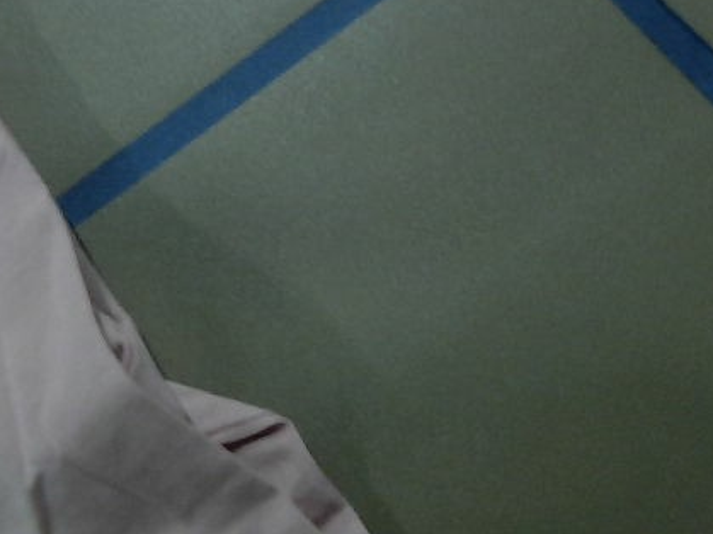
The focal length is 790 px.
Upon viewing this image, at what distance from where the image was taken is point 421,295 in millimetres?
187

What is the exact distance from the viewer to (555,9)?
0.197m

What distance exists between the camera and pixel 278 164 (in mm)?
196

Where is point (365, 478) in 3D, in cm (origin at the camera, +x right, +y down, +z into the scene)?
(0.2, 4.8, 18.2)

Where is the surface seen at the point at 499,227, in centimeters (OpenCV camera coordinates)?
(3.3, -1.0, 18.8)

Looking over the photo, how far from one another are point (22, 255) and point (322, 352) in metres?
0.078

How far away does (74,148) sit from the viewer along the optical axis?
202 millimetres

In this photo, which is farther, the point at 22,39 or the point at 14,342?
the point at 22,39

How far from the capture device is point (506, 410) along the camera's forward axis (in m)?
0.182

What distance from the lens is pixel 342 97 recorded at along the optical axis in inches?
7.77

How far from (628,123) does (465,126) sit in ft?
0.123

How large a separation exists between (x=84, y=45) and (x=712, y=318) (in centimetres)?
17.0

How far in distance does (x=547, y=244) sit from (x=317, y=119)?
0.208 ft

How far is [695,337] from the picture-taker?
18.1cm

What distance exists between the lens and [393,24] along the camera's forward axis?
20.0 centimetres

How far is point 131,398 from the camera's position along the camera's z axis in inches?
7.28

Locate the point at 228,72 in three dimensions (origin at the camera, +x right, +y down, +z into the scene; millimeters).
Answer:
(-33, -51, 201)

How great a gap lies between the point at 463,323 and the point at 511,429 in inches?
1.00

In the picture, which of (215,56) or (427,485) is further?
(215,56)

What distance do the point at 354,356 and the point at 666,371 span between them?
0.068m
